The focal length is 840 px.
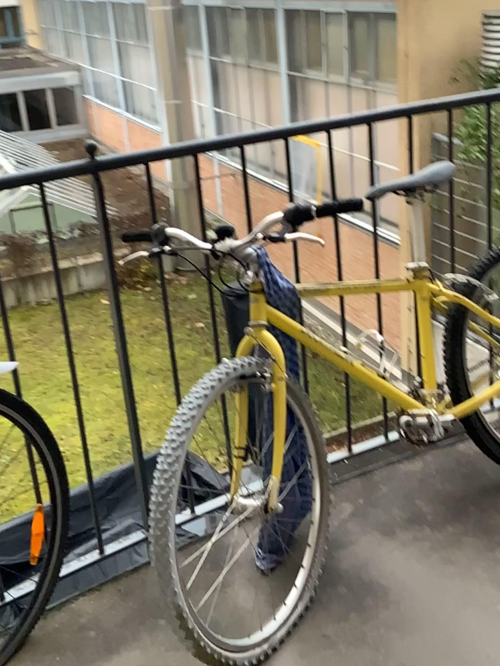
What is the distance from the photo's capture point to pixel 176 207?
199 cm

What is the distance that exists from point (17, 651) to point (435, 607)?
92 cm

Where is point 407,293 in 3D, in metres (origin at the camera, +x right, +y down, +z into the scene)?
(0.41, -0.10, 2.19)

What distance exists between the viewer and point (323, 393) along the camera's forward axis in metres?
2.16

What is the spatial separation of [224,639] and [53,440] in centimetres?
58

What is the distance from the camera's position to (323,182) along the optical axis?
2.24 metres

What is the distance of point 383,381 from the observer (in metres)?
2.12

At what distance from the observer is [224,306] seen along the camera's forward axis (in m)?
2.01

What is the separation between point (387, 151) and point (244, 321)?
0.65 meters

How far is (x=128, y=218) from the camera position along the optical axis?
76.7 inches

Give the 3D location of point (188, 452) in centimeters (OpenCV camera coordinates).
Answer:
(-17, 33, 235)

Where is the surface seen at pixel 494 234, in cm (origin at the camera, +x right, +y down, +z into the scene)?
(70, -28, 239)

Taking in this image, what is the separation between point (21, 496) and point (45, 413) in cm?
21

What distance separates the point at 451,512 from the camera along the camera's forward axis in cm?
222

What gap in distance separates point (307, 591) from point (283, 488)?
0.24 metres

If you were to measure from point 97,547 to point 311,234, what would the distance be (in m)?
0.91

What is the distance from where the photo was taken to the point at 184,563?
1998 mm

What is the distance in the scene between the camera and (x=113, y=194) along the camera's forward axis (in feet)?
6.30
